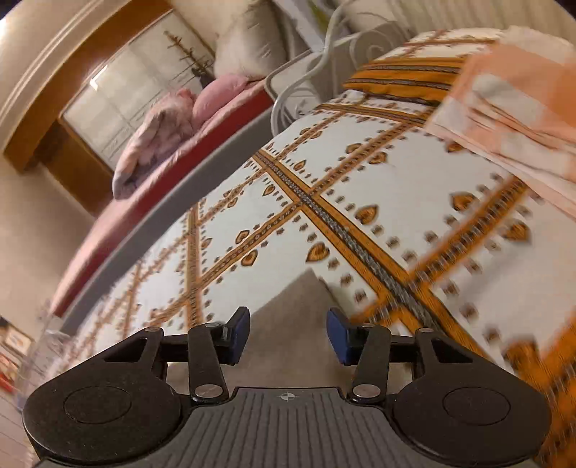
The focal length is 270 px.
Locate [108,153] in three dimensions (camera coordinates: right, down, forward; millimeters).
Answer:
(-2511, -1358, 3020)

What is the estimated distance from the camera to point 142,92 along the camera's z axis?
2748 millimetres

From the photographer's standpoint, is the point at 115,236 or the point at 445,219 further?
the point at 115,236

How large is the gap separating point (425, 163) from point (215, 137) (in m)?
0.923

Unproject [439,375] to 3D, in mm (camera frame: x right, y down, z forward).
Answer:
(40, 33, 57)

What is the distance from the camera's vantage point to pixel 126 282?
49.9 cm

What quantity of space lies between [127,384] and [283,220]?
25.5 cm

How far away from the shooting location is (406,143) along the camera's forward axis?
26.1cm

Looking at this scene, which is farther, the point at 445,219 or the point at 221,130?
the point at 221,130

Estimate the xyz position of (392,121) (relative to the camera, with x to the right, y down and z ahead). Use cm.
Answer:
(14.2, -17.0, 30.8)

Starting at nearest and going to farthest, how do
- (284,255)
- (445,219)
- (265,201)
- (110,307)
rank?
(445,219)
(284,255)
(265,201)
(110,307)

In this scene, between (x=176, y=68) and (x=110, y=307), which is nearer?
(x=110, y=307)

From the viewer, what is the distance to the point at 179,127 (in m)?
1.047

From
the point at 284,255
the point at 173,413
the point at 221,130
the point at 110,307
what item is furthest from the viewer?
the point at 221,130

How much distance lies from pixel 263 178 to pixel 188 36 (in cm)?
360.2

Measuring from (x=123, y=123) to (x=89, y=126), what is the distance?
1.896 feet

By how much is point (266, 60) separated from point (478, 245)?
111.2 cm

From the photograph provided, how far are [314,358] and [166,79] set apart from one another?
12.487 feet

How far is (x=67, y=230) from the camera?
9.581ft

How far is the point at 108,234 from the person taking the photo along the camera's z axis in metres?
0.995

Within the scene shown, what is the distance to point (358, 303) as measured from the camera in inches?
6.86

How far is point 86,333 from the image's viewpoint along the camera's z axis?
482 mm

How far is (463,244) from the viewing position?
152 mm
